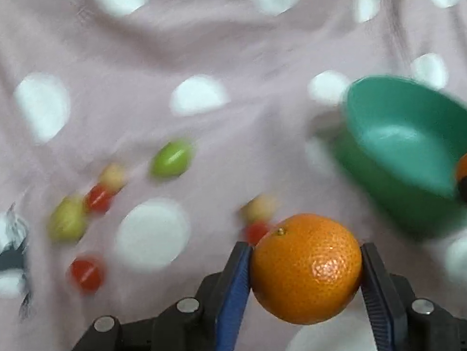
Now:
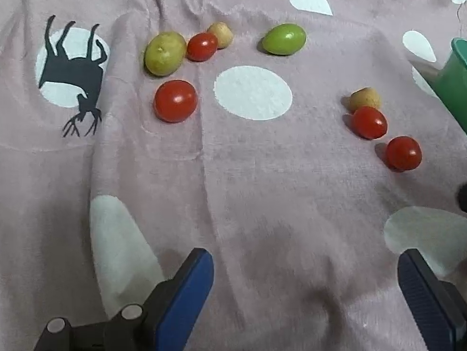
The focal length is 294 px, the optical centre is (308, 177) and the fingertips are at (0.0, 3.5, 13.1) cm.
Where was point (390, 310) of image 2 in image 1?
out of view
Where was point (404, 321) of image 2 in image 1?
out of view
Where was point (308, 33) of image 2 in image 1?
[196, 139]
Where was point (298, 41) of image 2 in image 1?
[184, 159]
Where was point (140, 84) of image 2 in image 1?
[58, 259]
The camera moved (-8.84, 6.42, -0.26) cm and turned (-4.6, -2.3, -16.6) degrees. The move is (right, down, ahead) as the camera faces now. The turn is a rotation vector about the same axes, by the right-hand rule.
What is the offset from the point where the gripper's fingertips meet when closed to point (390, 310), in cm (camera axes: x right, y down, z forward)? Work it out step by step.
Same point in image 1: out of view, so can't triangulate
Estimated depth ≈ 13.8 cm
Right of the camera ≈ 4.3 cm
Down from the camera ≈ 6.9 cm
From the fingertips = (right, down, depth) - fingertips = (4.3, 6.9, 13.8) - (0.0, 3.5, 13.1) = (4.3, 3.4, 0.7) cm
If I closed now, would that point be between the fingertips? no
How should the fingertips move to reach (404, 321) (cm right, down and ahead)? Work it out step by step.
Same point in image 1: out of view, so can't triangulate
Estimated depth ≈ 14.2 cm
Right of the camera ≈ 5.3 cm
Down from the camera ≈ 7.9 cm
From the fingertips = (right, down, depth) - fingertips = (5.3, 7.9, 14.2) - (0.0, 3.5, 13.1) = (5.3, 4.4, 1.1) cm
If I closed now, would that point be between the fingertips? no
